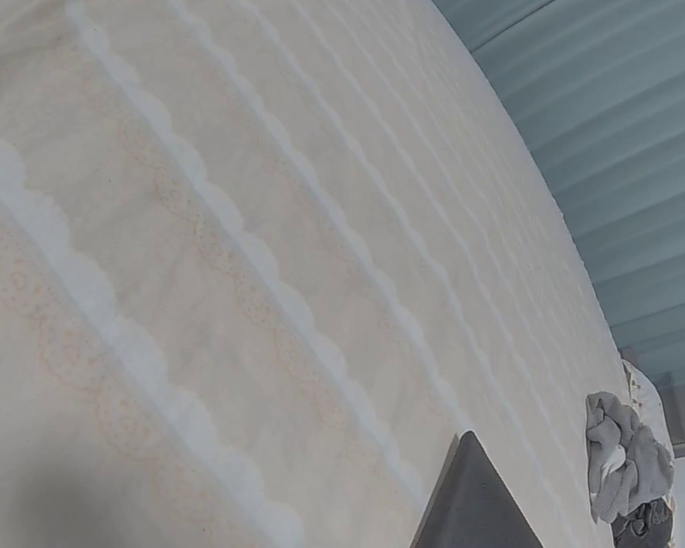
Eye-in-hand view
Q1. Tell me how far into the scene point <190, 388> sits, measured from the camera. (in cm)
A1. ~13cm

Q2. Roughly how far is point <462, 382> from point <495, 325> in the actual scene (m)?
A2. ~0.11m

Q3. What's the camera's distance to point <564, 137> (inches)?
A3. ~56in

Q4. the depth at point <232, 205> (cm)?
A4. ~19cm

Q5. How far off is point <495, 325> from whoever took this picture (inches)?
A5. ~15in

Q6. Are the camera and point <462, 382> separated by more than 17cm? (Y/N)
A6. Y

